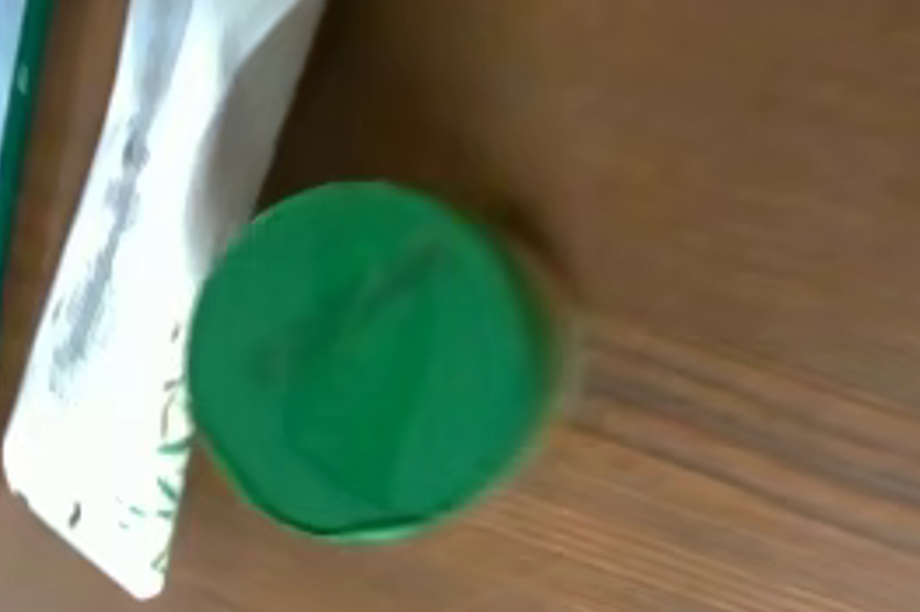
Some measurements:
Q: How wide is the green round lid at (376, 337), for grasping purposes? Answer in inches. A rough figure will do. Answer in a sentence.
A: The green round lid at (376, 337) measures 3 in across.
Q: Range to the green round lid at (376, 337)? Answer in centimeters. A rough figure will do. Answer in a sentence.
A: The camera sees the green round lid at (376, 337) at a depth of 21 cm.
